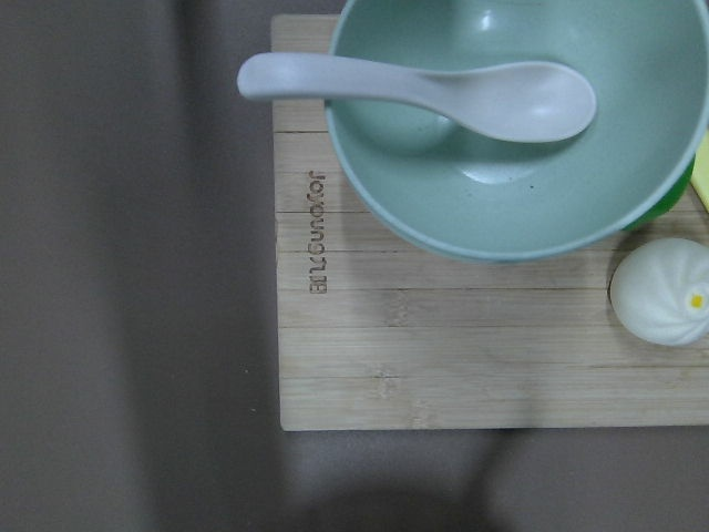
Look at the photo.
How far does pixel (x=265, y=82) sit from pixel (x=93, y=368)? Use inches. 8.9 in
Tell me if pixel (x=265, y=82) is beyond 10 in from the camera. No
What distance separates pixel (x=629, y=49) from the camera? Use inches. 8.2 in
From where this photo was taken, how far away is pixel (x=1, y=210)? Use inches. 12.1 in
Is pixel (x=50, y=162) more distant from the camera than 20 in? No
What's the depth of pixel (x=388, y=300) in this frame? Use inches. 11.8 in
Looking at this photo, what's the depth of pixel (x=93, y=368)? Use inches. 12.6 in
